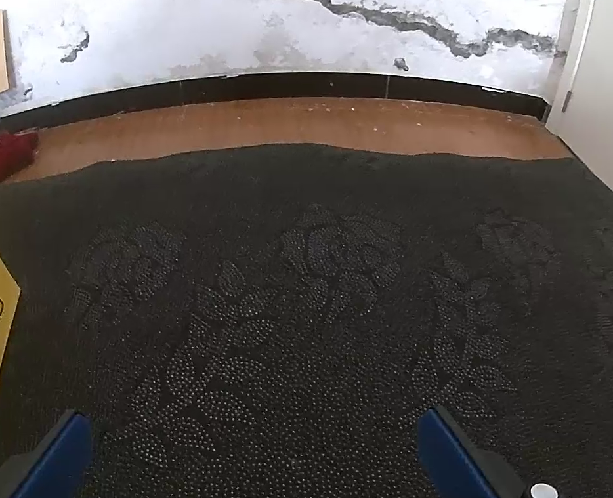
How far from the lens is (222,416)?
20.1 cm

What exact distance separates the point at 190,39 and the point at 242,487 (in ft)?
4.72

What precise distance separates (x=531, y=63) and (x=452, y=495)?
74.67 inches

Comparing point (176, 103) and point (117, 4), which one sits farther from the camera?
point (176, 103)

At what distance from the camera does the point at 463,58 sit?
1431 millimetres

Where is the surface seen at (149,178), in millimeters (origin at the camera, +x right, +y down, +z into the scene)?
(-142, -68, 349)

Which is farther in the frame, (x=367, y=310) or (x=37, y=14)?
(x=37, y=14)

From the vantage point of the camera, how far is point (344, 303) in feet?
0.86

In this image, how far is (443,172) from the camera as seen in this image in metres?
0.38

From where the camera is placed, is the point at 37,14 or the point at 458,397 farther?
the point at 37,14

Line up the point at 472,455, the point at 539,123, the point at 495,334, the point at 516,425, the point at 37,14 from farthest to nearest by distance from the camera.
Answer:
the point at 539,123 → the point at 37,14 → the point at 495,334 → the point at 516,425 → the point at 472,455

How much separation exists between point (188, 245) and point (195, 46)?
1.26m

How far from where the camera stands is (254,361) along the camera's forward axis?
226mm

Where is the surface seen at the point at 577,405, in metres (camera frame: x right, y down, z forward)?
(0.189, 0.097, 0.214)

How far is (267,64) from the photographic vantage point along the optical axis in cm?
138.2

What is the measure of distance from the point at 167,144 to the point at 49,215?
3.238ft

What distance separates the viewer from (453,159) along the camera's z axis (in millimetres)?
408

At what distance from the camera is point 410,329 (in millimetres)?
250

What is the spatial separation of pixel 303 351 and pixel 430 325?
86 mm

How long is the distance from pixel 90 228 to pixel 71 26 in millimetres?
1295

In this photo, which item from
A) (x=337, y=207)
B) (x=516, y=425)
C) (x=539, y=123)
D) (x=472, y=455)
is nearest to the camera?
(x=472, y=455)

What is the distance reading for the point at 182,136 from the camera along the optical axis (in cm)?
125.8

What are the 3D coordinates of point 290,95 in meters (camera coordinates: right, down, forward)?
(-0.048, -0.588, 1.469)
